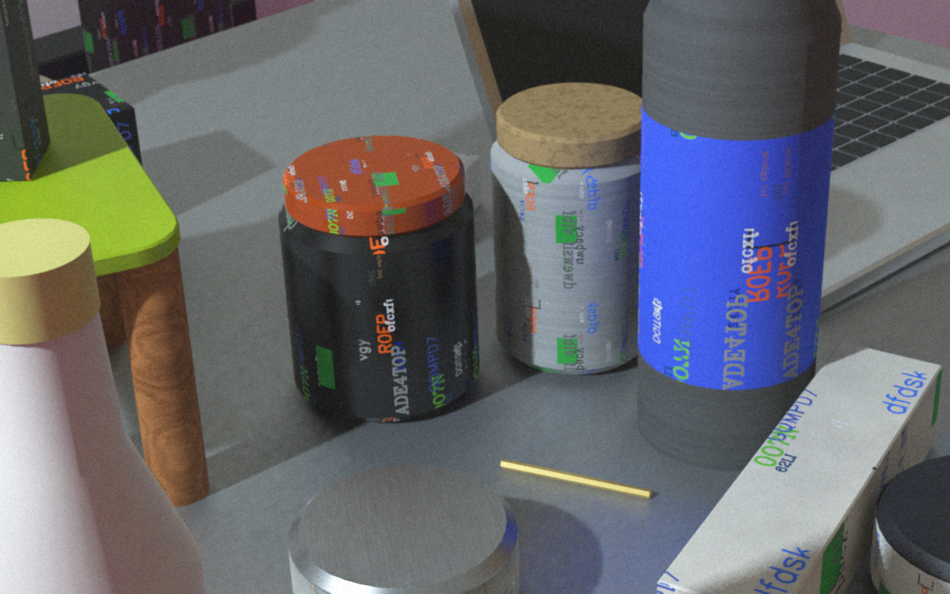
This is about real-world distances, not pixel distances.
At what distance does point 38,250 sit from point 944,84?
0.78m

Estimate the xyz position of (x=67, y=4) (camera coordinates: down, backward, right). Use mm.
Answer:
(-529, -2971, -736)

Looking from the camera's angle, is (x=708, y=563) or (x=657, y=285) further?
(x=657, y=285)

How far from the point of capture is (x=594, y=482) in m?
0.68

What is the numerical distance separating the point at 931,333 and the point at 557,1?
12.12 inches

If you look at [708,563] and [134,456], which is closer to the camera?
[134,456]

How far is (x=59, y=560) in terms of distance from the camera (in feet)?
1.27

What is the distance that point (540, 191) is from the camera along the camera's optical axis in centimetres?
71.7

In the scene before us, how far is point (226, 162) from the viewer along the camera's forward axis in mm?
998

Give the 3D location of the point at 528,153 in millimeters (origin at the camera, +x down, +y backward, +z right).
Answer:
(-63, -716, 23)

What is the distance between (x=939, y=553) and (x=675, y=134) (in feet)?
0.60

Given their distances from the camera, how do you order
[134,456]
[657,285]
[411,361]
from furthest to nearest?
[411,361] → [657,285] → [134,456]

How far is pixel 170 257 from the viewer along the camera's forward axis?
0.63 m

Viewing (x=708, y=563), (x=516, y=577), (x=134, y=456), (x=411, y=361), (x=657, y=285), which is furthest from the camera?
(x=411, y=361)

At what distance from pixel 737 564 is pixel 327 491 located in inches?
6.25

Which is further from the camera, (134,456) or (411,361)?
(411,361)

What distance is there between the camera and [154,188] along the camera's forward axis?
665 millimetres

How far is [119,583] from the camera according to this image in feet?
1.29

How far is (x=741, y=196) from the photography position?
63.1 cm

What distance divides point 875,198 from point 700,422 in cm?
26.7

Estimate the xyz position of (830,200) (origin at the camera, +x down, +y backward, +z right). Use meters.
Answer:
(-0.052, -0.893, 0.193)

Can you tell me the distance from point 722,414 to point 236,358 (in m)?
0.24

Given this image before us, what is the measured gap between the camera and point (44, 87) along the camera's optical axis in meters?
0.91
